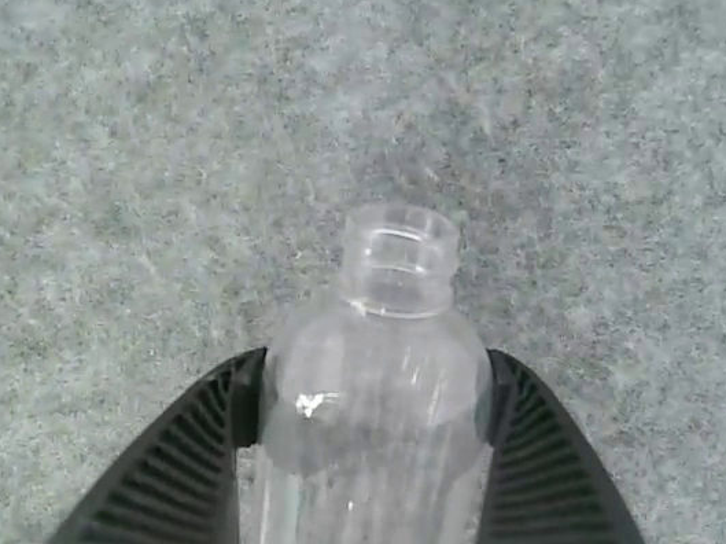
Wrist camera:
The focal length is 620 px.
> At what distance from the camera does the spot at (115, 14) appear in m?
0.231 m
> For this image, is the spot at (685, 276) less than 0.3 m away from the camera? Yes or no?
yes
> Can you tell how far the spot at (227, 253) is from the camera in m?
0.217 m
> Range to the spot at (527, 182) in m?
0.218 m
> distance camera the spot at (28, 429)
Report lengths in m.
0.212 m
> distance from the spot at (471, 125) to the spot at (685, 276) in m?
0.091 m
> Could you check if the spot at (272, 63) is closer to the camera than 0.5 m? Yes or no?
yes
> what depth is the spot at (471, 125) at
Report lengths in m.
0.221 m
